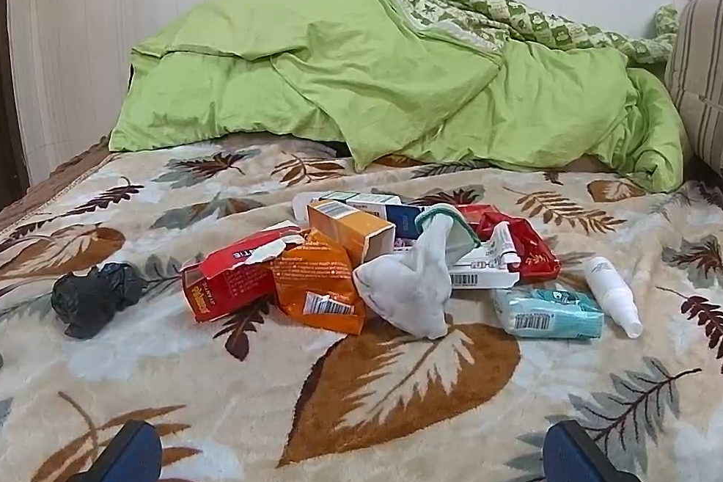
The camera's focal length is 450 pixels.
> With the orange carton seen at (353,230) as the goal, is the required motion of the crumpled black bag seen at (97,296) to the left or to the right in the image? Format: JSON
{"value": "right"}
> Measured from the teal tissue pack, is the orange carton seen at (353,230) up or down in the camera frame? Format: JSON
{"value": "up"}
> Given that the crumpled black bag seen at (97,296) won't move, must the teal tissue pack go left or right to reach it? Format: JSON
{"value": "left"}
> In camera-relative terms, what left/right, up/down and forward/back movement carries the teal tissue pack seen at (546,312) to the position of the orange packet seen at (316,288)? Give it in millimetres. Count right and up and forward as positive. Format: JSON
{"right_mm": -156, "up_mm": 16, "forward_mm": 12}
